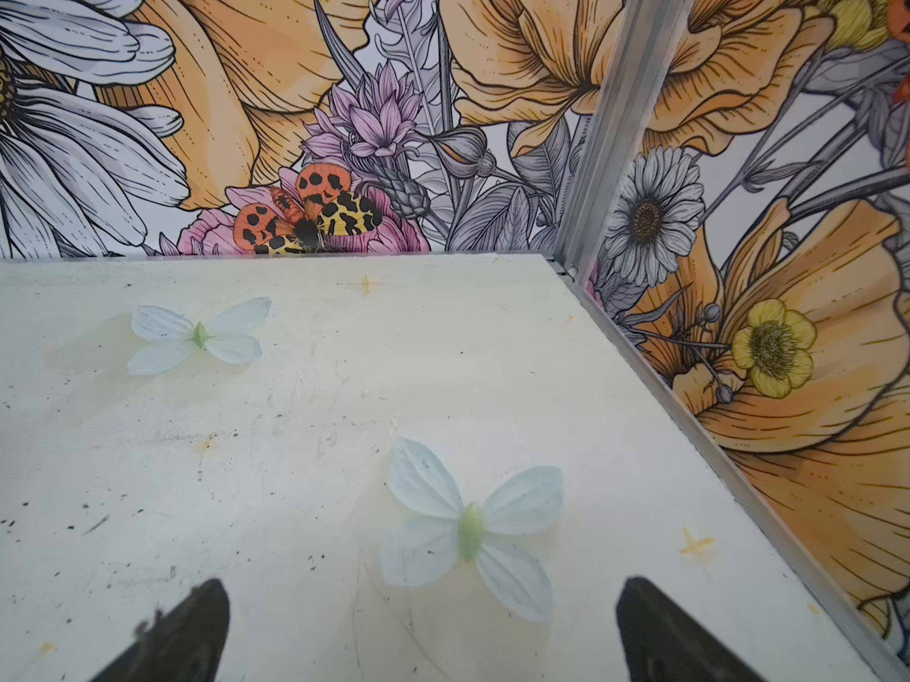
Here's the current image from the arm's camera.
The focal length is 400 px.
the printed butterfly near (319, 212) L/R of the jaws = Left
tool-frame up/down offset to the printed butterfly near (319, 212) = 3.8 centimeters up
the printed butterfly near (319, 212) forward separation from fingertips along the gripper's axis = 38.0 centimeters
